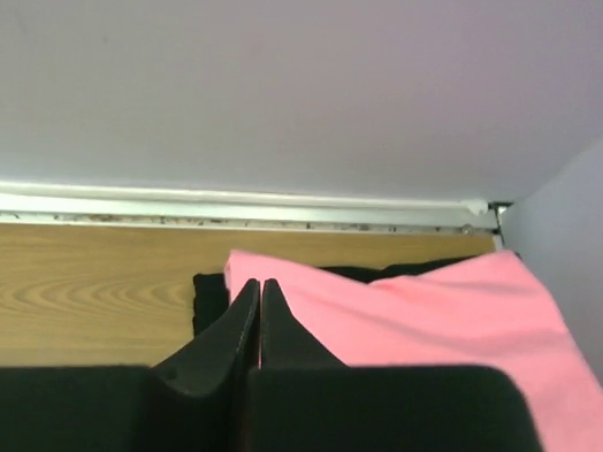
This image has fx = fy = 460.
- Say which is more distant from the camera: the point at (252, 69) or the point at (123, 162). Format: JSON
- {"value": "point at (123, 162)"}
- What's nearer the camera in this picture, the point at (88, 165) or the point at (144, 17)? Format: JSON
- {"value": "point at (144, 17)"}
- How far away from the viewer does the point at (544, 178) sit, in cm? Format: JSON
- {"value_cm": 44.1}
- How far away does the point at (93, 36) sit from the point where this was shot, in cm? Format: JSON
- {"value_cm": 26.2}
- Give the depth of the point at (419, 282) relative to the camera. Answer in cm. Format: JSON
- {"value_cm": 36.7}
